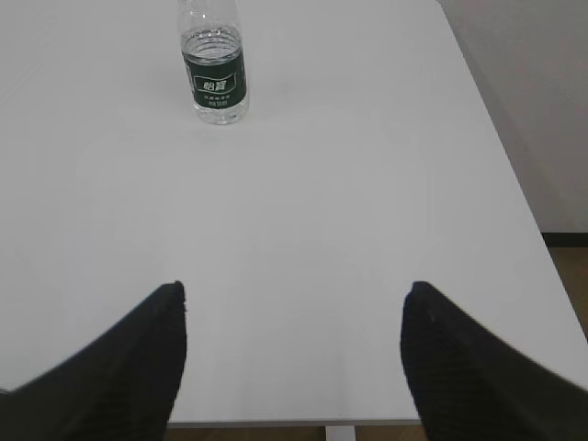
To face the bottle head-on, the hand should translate 66 mm left and 19 mm up.
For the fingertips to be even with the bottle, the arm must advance 343 mm.
